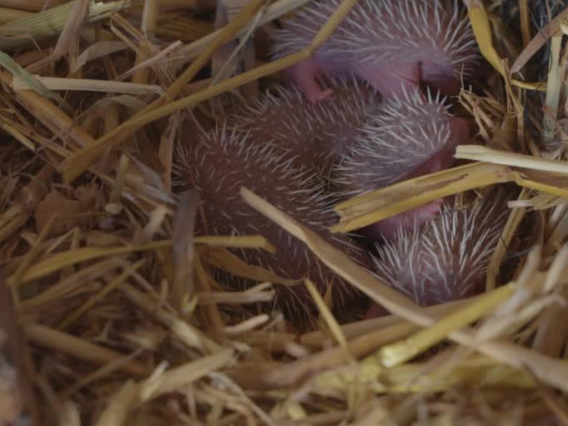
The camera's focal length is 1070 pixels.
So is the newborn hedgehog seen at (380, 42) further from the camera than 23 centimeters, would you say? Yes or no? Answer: yes
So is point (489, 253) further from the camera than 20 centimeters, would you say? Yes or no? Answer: yes
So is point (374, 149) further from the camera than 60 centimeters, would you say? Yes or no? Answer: no
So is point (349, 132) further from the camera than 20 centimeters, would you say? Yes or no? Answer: yes
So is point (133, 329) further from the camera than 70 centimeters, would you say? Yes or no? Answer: no
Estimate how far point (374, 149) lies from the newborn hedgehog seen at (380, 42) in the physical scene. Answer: approx. 3.9 centimeters
